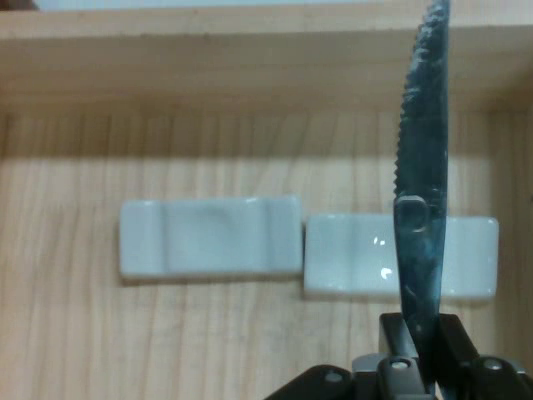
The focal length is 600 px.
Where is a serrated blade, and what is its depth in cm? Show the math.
Pixel: (423, 140)
Endpoints: (395, 187), (446, 188)
Apparent size = √((446 - 395)² + (188 - 187)²) = 51 px
Real size ≈ 1.4 cm
Distance from the camera = focal length × real size / apparent size = 600 × 1.4 / 51 = 16.5 cm
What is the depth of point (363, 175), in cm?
37.3
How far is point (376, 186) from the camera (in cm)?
37.1
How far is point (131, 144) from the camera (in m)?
0.389
